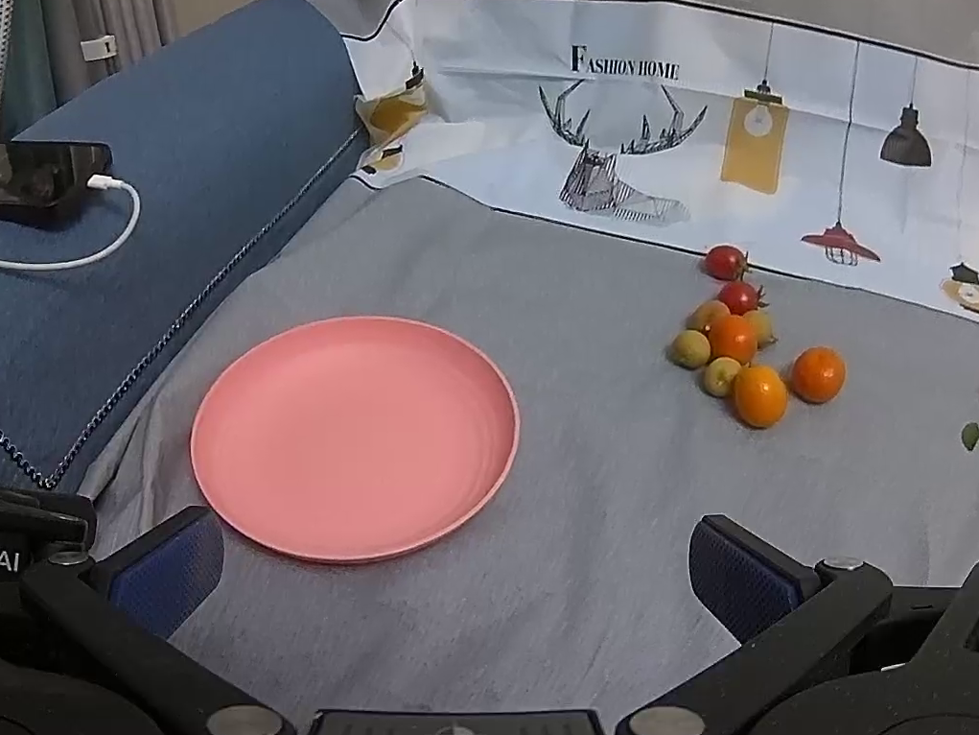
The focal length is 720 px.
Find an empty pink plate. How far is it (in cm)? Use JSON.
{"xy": [355, 438], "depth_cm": 44.3}
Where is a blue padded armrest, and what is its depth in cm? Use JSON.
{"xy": [129, 282], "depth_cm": 42.8}
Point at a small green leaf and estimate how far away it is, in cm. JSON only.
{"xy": [970, 438], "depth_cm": 42.6}
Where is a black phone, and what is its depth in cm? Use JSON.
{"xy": [14, 181], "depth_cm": 38.2}
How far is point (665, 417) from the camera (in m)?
0.463
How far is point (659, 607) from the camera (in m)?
0.356
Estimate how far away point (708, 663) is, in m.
0.329
